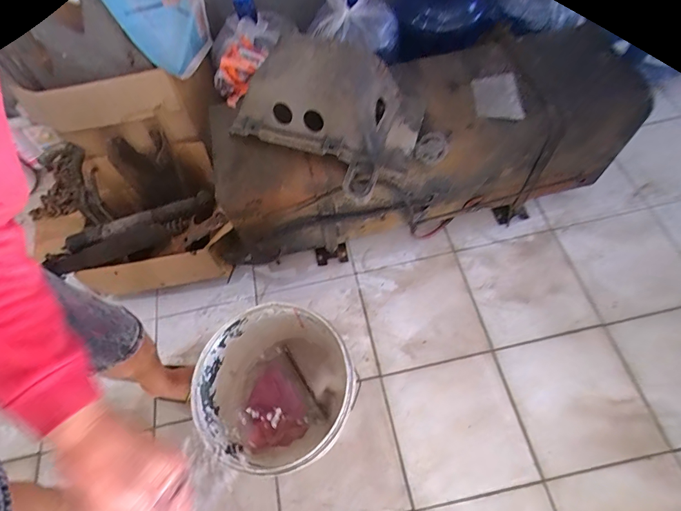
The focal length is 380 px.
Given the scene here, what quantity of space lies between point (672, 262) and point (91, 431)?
1387 mm

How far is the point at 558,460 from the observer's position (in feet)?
2.851

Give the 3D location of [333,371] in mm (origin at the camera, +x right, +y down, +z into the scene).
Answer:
(-16, 257, 854)

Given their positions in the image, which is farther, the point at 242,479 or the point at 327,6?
the point at 327,6

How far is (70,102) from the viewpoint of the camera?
0.992 m

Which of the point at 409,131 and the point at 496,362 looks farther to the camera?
the point at 496,362

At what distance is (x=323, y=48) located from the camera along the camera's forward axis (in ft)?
2.461

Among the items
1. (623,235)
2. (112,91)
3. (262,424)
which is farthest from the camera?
(623,235)

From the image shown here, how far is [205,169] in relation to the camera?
1086 millimetres

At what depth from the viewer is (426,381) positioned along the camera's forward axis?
97.9 cm

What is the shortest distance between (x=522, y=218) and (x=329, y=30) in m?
0.780

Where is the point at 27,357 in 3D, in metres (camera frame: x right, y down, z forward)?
(-0.259, 0.085, 0.318)

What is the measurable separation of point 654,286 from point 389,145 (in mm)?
854

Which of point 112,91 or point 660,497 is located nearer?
point 660,497

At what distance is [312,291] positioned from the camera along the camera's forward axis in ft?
3.626

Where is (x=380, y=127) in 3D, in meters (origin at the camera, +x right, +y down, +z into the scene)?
(0.088, -0.280, 0.840)

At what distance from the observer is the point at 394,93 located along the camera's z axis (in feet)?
2.638

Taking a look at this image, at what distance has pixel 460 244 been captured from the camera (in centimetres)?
115.0

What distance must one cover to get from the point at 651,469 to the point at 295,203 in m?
0.994

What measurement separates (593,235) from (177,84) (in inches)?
48.73

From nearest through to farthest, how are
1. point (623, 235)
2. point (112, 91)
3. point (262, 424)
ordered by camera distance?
point (262, 424) → point (112, 91) → point (623, 235)

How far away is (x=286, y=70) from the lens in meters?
0.778

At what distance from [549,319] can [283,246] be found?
72.5 cm
